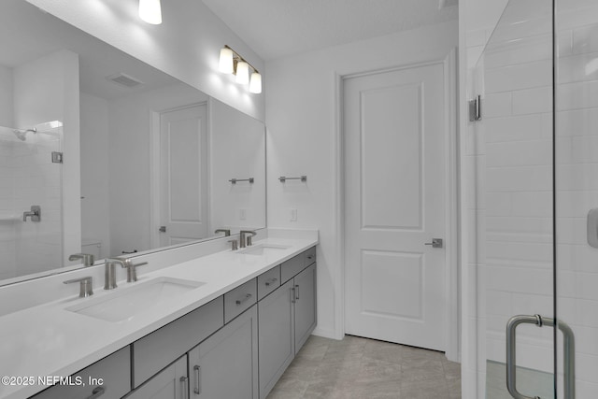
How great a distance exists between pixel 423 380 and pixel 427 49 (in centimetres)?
236

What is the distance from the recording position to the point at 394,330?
2.30m

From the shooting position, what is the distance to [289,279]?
1935mm

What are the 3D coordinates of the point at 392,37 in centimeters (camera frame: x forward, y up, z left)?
(222, 129, -75)

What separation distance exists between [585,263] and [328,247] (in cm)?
175

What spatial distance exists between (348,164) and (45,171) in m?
1.98

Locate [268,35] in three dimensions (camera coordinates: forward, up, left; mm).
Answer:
(2234, 1317, 243)

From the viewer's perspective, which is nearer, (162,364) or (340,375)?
(162,364)

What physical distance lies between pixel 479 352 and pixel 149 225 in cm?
177

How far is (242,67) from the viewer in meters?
2.16

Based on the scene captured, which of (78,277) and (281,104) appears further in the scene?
(281,104)

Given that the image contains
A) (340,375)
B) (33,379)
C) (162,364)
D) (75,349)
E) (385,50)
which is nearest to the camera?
(33,379)

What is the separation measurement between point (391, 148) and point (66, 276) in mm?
2193

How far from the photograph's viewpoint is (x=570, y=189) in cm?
73

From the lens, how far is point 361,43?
2.32 m

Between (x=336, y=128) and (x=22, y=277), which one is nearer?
(x=22, y=277)

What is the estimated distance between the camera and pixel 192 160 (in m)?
1.81

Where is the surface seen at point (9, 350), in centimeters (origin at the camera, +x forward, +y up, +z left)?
(72, -39, 74)

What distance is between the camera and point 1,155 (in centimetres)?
96

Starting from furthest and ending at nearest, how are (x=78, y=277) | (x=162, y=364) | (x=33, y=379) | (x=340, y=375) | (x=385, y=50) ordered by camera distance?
(x=385, y=50) → (x=340, y=375) → (x=78, y=277) → (x=162, y=364) → (x=33, y=379)

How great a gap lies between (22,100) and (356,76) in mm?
2156

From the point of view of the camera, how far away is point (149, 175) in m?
1.54

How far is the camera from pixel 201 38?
1875 millimetres
